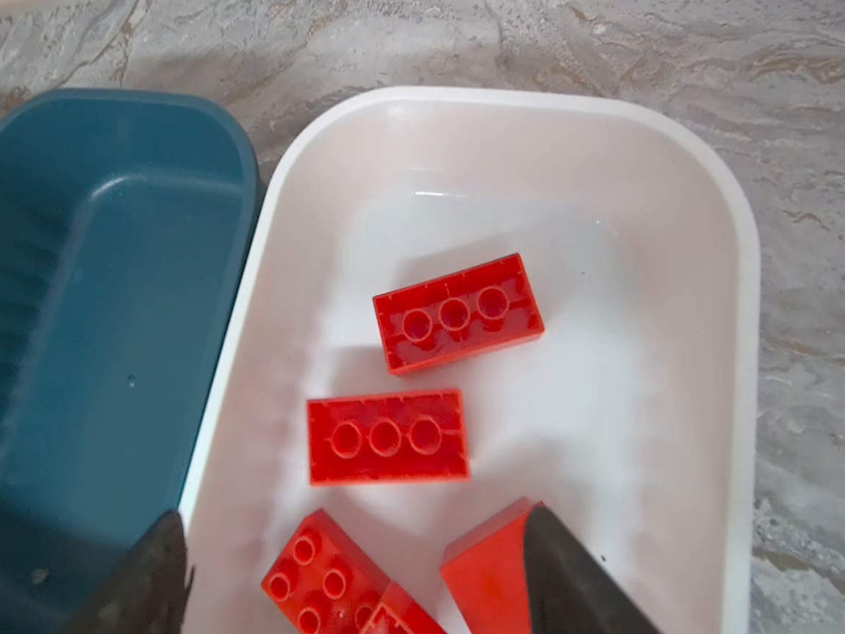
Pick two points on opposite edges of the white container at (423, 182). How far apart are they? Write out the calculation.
Real size: about 16.5 cm
Edges: (212, 391), (754, 411)
Size in pixels = sqrt((754 - 212)^2 + (411 - 391)^2) = 542 px
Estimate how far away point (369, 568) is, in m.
0.192
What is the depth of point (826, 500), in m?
0.174
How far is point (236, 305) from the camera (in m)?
0.184
